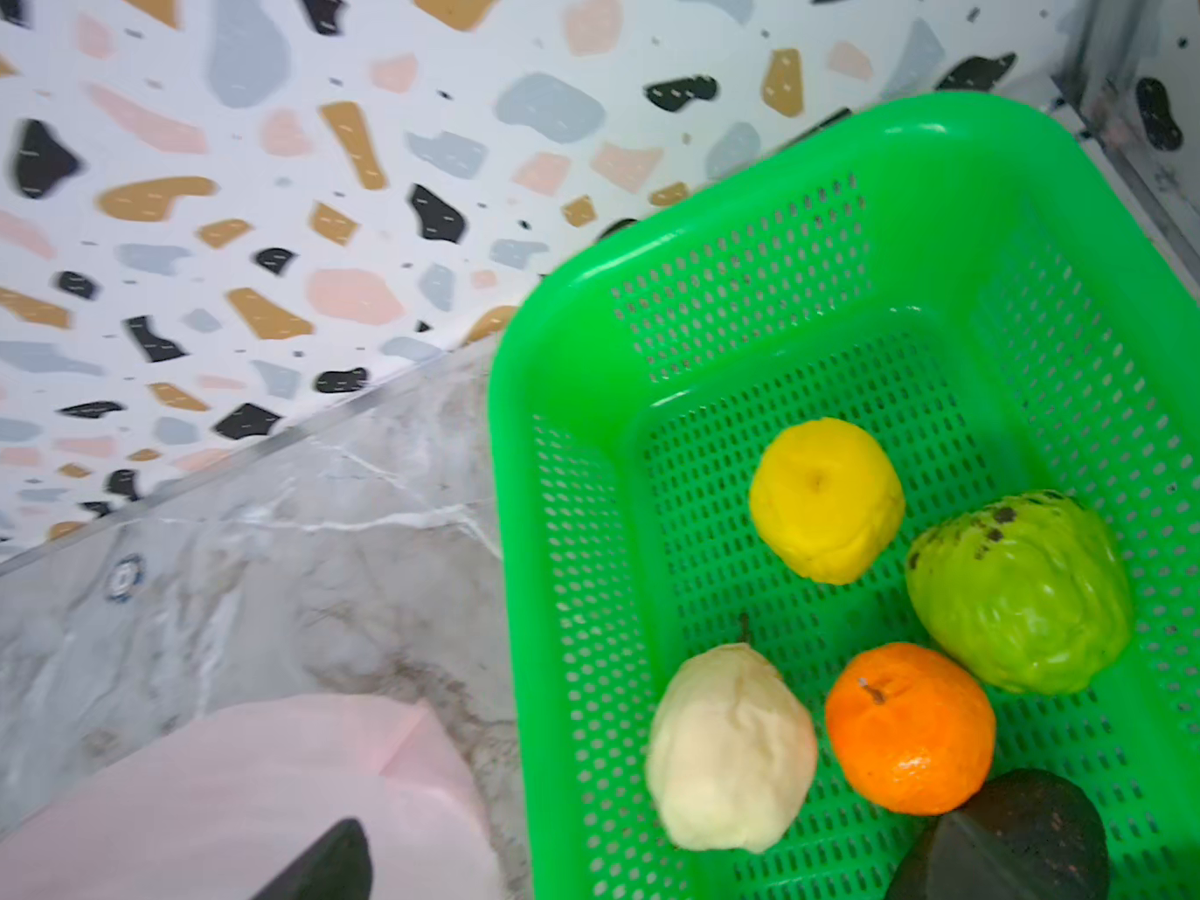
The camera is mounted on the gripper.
Prompt: Horizontally in the camera view, the space between the cream-white fruit at column 731, row 744 and the light green fruit at column 1017, row 585 lies on which side of the light green fruit at column 1017, row 585, left or right?
Response: left

Prompt: Would moving the yellow fruit at column 825, row 497 a bit to the right, as the camera sees it, bring it sideways closer to the dark green fruit at column 1029, row 806?
Response: yes

Prompt: After a quarter turn clockwise of the image, which of the cream-white fruit at column 731, row 744 or the yellow fruit at column 825, row 497 lies closer to the left edge?
Response: the cream-white fruit

Prompt: In the camera's view, should the gripper head left or right to get from the light green fruit at column 1017, row 585 to the yellow fruit at column 825, row 497?
Response: left

Prompt: Is it false that the dark green fruit at column 1029, row 806 sits right of the photo's centre?
Response: no

